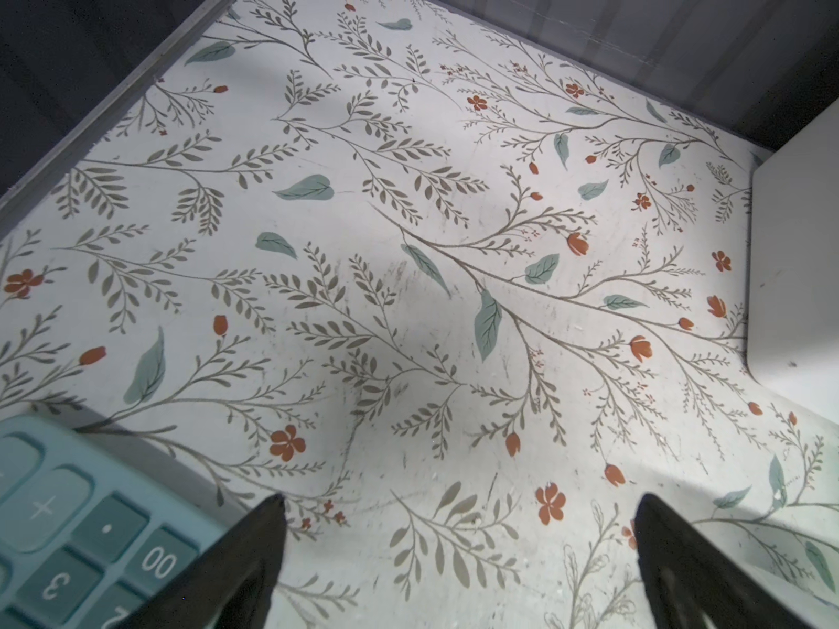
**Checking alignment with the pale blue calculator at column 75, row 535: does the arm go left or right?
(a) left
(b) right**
(a)

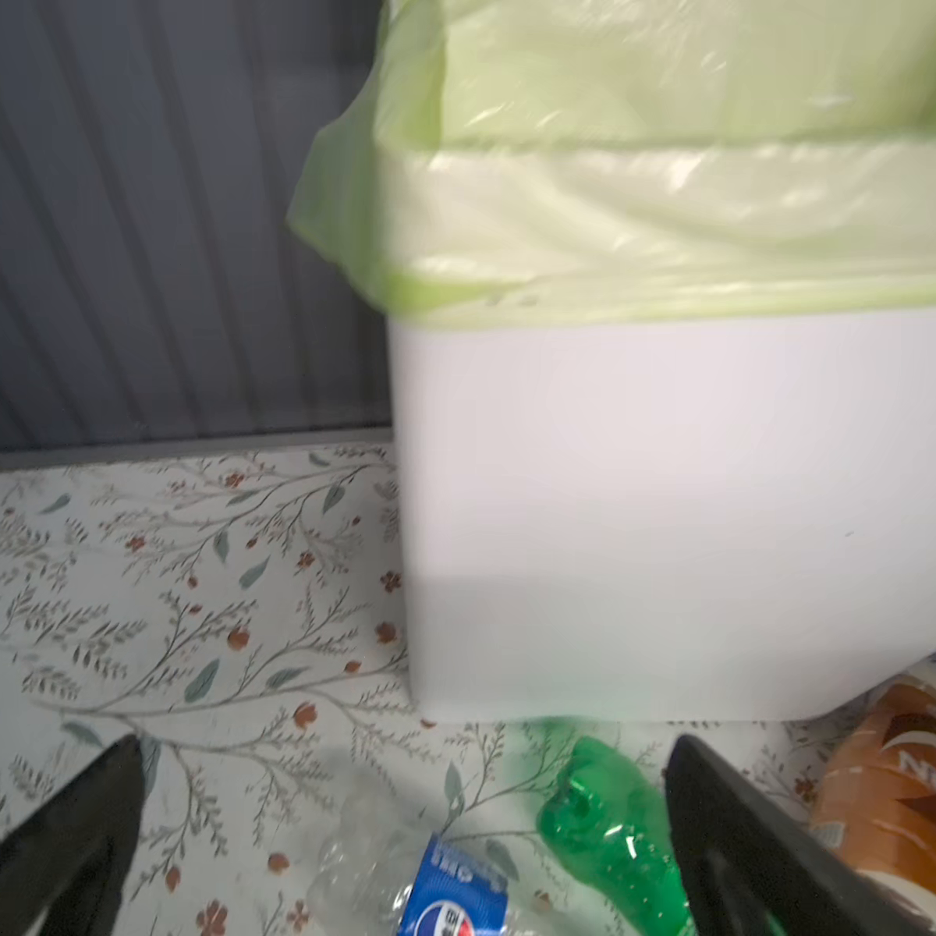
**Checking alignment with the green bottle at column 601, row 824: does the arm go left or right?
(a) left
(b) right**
(b)

